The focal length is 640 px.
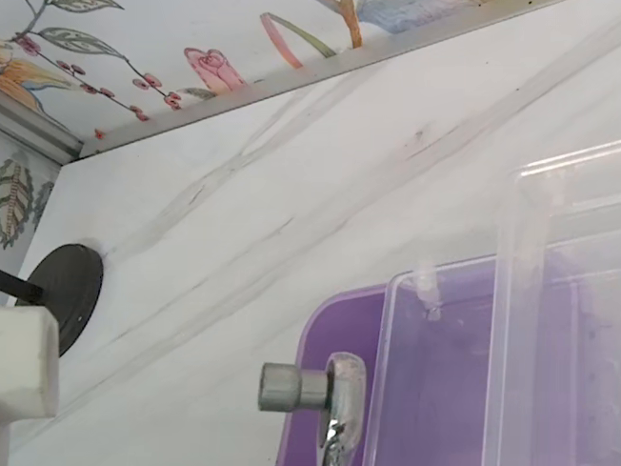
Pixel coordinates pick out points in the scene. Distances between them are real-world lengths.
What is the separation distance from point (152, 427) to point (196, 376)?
49mm

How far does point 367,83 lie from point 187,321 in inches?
8.82

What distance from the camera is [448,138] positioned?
43.8 cm

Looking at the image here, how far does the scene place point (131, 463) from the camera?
513 millimetres

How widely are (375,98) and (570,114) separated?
174 millimetres

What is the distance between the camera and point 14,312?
0.22m

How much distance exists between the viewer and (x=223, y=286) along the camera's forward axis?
0.53 m

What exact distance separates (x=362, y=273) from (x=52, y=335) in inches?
9.35

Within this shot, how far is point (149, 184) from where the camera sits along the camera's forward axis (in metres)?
0.69

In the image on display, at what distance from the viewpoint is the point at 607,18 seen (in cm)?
38.6

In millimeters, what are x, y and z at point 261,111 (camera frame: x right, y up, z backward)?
(-33, 95, -612)

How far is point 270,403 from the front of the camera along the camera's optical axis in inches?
9.74

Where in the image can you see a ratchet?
[336,396]

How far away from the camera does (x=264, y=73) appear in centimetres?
66.9

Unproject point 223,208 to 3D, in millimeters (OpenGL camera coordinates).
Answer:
(-64, 16, -584)
